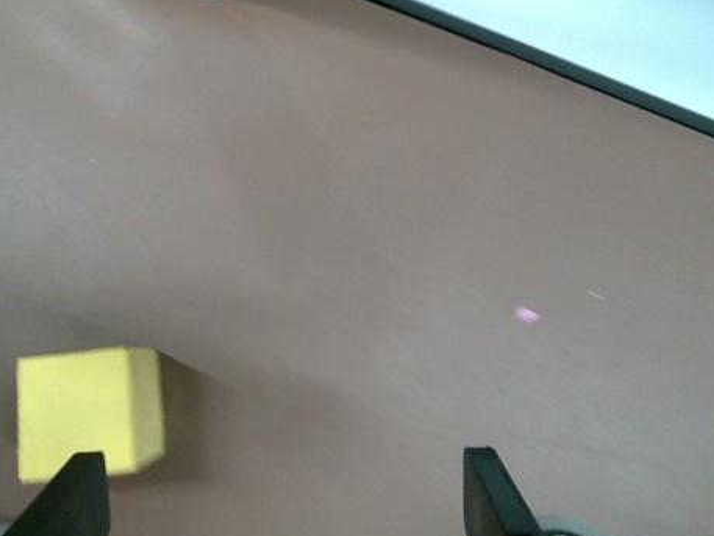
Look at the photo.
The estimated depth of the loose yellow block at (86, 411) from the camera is 31.1 cm.
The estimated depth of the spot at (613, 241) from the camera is 39.5 cm.
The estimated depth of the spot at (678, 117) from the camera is 40.8 cm.
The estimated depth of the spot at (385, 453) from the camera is 37.2 cm.
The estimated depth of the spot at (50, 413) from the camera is 31.0 cm.
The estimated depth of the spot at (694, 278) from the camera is 39.4 cm.
